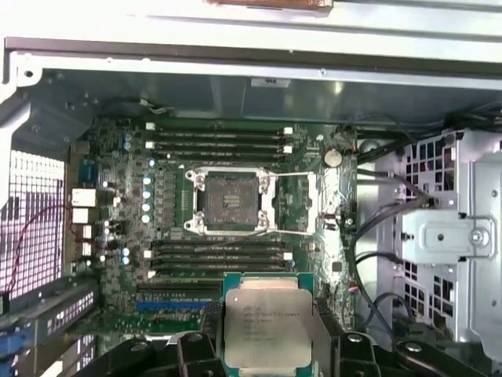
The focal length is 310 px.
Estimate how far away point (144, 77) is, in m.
0.215
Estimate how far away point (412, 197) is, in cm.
35.5
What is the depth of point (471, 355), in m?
0.280
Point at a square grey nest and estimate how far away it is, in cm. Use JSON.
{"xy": [232, 198], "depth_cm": 34.7}
